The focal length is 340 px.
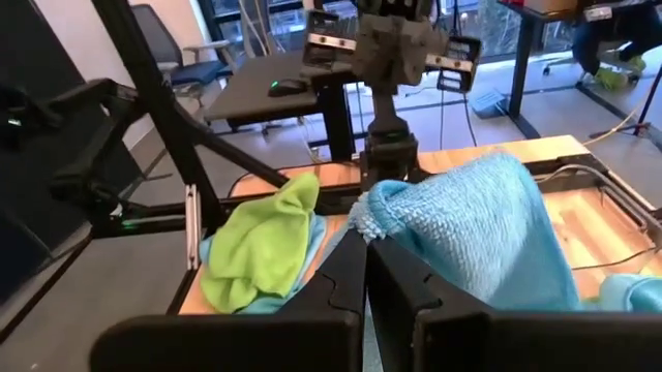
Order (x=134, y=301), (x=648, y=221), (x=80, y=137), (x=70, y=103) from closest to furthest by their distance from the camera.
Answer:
(x=648, y=221), (x=70, y=103), (x=134, y=301), (x=80, y=137)

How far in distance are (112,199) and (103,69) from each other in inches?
101.23

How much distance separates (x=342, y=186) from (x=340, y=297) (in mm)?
634

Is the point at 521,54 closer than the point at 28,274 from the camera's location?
No

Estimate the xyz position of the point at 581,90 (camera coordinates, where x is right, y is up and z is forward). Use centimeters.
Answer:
(202.7, 79.0, 275.6)

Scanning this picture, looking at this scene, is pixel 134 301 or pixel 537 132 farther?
pixel 537 132

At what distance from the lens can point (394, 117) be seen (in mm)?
575

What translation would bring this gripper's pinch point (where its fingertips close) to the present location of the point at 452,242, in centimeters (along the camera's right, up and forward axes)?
(2.7, 0.0, -0.1)

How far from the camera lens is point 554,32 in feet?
10.21

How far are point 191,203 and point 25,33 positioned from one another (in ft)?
7.09

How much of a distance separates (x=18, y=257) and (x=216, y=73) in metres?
1.91

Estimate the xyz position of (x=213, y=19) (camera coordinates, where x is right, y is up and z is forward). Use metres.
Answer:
(-1.268, 1.703, 3.404)

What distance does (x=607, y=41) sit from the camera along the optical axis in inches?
102.99

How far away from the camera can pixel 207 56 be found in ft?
10.40

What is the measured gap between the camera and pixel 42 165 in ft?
6.49

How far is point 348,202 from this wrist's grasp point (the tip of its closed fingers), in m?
0.55

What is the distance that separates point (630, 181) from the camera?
183.6 centimetres

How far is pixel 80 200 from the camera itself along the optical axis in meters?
0.64

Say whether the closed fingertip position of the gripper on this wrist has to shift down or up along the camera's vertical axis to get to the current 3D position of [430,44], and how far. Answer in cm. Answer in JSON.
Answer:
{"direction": "up", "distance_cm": 16.3}

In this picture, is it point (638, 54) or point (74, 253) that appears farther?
point (638, 54)

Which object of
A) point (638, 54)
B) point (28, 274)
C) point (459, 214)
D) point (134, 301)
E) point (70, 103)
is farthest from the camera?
point (638, 54)

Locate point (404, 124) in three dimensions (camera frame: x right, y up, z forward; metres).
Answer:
(0.117, 0.105, 0.580)

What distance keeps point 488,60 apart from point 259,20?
7.399 feet

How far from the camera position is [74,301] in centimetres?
172.2

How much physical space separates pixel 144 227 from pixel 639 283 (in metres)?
0.82

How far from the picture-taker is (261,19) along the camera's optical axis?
8.609 feet

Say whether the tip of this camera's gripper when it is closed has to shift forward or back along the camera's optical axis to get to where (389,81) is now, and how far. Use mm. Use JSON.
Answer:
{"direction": "forward", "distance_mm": 254}
